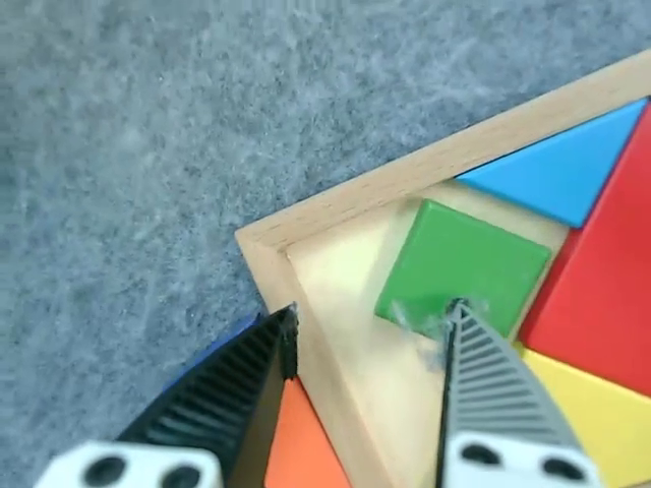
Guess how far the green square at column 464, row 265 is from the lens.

12.2cm

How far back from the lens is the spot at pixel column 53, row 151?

13.8cm

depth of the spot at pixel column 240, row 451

8.0cm

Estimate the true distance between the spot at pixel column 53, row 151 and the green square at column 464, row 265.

12.4cm

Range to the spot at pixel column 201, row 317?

14.3cm

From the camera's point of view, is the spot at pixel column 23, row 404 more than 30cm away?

no

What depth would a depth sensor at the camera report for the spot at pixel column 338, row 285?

13.3cm

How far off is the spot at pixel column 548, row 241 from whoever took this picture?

12.4cm

